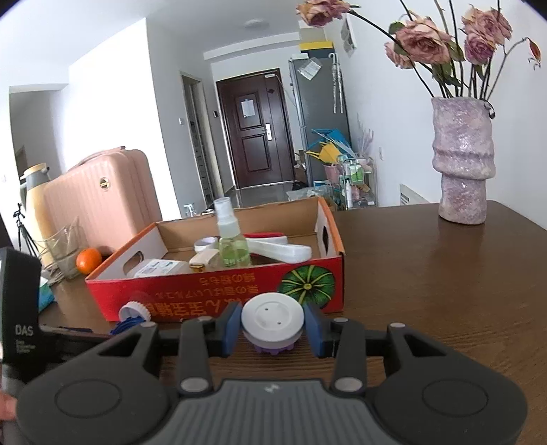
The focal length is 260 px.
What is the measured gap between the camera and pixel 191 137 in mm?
3422

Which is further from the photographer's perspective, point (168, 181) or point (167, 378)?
point (168, 181)

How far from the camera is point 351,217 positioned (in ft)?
1.771

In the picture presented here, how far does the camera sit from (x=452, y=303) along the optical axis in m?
0.239

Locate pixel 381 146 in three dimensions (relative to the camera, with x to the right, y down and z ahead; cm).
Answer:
(75.6, -55.1, 168.7)

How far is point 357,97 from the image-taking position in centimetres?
211.9

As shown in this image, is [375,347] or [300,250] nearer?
[375,347]

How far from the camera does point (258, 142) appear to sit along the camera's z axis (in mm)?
4723

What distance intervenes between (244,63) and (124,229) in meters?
4.711

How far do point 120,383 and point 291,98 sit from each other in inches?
193.39

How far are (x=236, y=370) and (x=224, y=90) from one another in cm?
504.7

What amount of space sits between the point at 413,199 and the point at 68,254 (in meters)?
1.427

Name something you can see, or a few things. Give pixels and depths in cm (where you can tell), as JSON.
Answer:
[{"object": "white lid", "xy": [272, 319], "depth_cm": 12.7}, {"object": "purple cap", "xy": [274, 347]}]

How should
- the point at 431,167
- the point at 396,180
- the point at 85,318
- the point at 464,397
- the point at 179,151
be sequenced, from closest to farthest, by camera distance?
the point at 464,397 < the point at 85,318 < the point at 431,167 < the point at 396,180 < the point at 179,151

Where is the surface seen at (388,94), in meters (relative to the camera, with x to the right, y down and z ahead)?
(0.679, -0.778, 1.320)

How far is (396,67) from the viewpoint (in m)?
1.079

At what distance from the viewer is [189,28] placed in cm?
277.9

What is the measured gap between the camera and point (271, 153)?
4766mm
